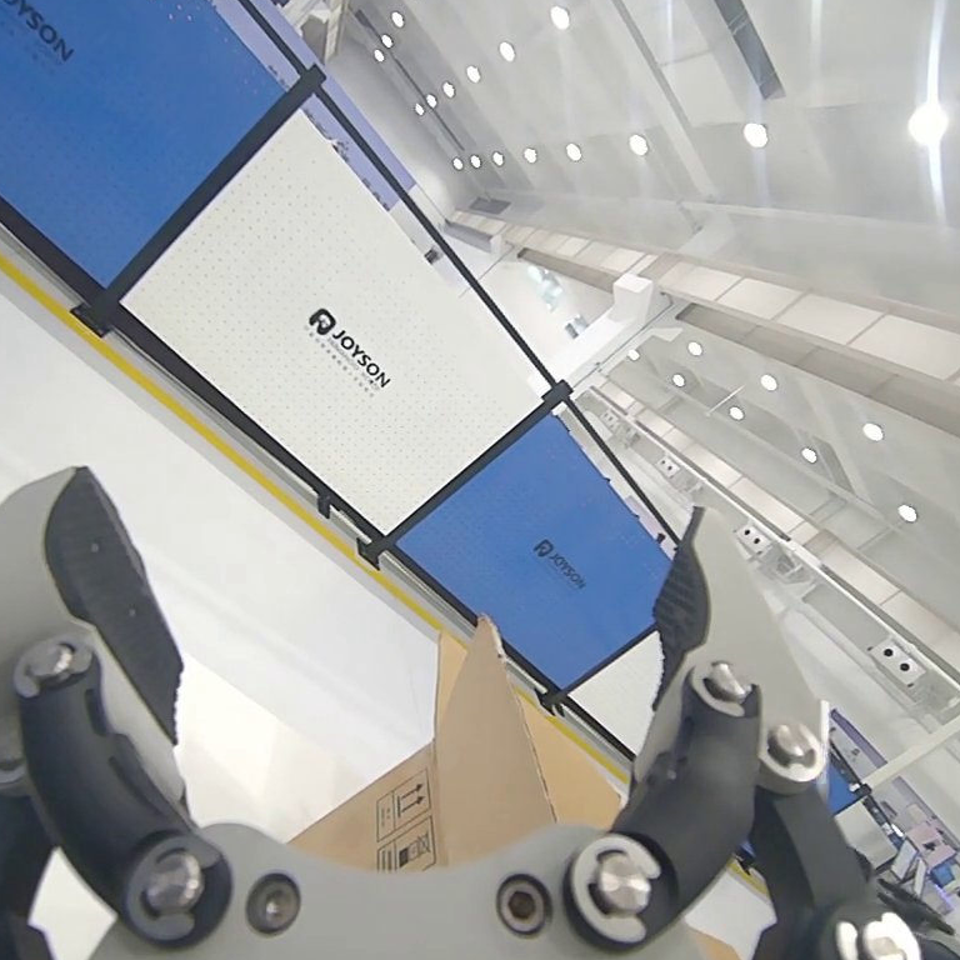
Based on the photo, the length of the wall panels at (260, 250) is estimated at 1.42m.
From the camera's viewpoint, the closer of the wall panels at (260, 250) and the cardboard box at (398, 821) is the cardboard box.
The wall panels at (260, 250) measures 0.91m across.
